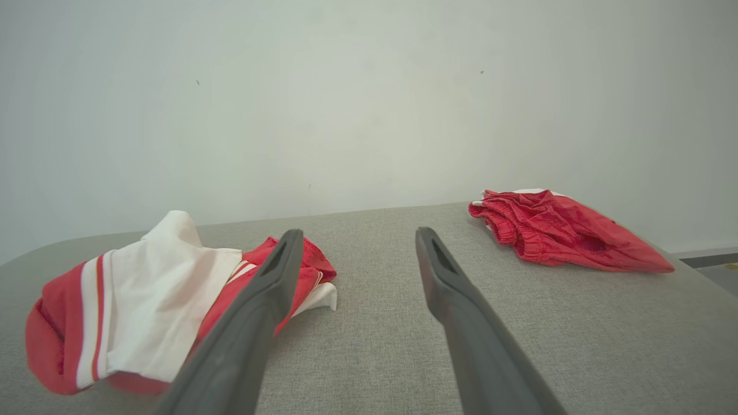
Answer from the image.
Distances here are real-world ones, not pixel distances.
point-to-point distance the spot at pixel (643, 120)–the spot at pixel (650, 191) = 17.6 cm.
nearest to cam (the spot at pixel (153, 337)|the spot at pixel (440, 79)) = The spot at pixel (153, 337).
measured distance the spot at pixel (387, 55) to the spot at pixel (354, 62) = 6.5 cm.
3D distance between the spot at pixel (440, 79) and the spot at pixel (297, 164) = 34.3 cm.
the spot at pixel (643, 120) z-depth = 57.5 cm.
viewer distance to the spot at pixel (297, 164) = 62.3 cm.
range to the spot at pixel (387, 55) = 53.7 cm.
